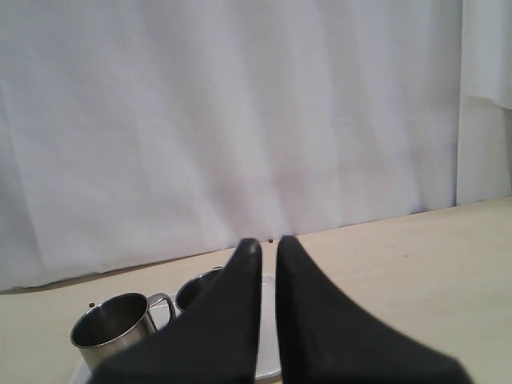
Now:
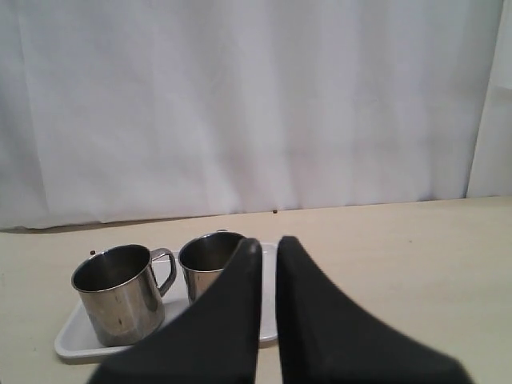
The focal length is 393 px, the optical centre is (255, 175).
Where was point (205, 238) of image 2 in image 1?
[200, 277]
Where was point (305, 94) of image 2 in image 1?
[285, 123]
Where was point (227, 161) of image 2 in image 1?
[217, 196]
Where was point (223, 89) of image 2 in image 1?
[205, 128]
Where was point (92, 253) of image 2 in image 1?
[91, 305]
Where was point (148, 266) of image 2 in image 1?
[146, 313]
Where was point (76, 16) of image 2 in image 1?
[55, 75]
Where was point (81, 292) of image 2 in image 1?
[80, 348]
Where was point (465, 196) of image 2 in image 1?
[455, 204]
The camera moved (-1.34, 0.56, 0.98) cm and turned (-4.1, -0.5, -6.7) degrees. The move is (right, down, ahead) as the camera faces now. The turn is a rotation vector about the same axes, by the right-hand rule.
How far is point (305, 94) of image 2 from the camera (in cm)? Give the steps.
Same point in image 1: (285, 123)
Lens distortion: small
Corrected for the turn = (285, 123) rotated by (4.1, 0.5, 6.7) degrees = (296, 98)
Disparity in x = 296 - 305 = -9 px, too small to triangulate
Estimated depth ≈ 67.4 cm
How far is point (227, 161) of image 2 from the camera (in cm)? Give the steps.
Same point in image 1: (217, 196)
Lens distortion: small
Corrected for the turn = (217, 196) rotated by (4.1, 0.5, 6.7) degrees = (220, 164)
Disparity in x = 220 - 227 = -7 px, too small to triangulate
Estimated depth ≈ 71.1 cm
